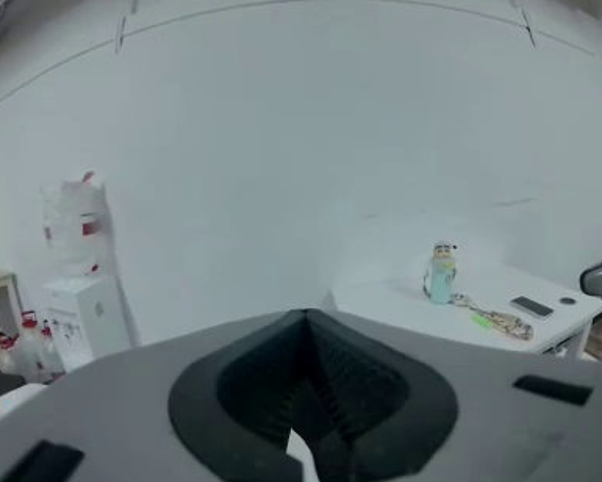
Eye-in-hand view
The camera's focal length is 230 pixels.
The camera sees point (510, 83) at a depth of 840 mm.
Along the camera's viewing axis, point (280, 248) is 1025 mm out.
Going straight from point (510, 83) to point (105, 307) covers 2408 mm.
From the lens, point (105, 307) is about 976 mm away.
